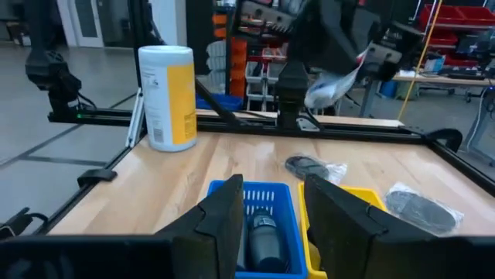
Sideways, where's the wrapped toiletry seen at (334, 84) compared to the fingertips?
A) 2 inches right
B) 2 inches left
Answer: A
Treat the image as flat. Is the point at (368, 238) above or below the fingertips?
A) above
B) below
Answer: B
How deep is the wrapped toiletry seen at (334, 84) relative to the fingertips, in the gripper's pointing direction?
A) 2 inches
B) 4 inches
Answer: B
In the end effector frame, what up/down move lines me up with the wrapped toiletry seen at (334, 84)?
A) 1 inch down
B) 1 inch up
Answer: B
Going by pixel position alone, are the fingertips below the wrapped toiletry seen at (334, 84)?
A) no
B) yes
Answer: B
